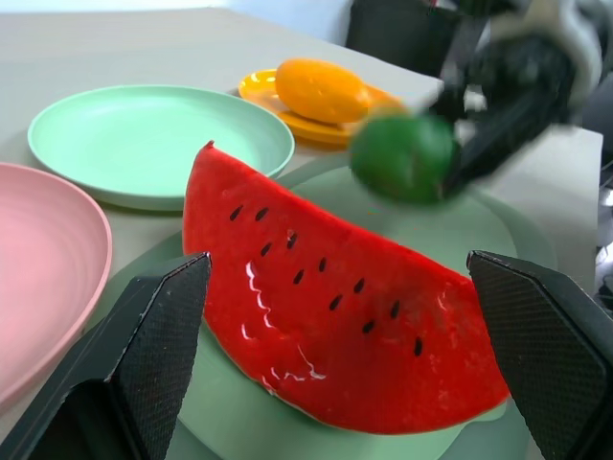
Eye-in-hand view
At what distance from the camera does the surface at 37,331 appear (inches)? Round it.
6 in
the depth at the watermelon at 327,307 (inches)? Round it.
5 in
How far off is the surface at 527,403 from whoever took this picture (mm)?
76 mm
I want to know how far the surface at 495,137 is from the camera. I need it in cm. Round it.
17 cm
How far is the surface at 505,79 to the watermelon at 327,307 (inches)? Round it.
6 in
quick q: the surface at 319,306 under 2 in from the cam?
no
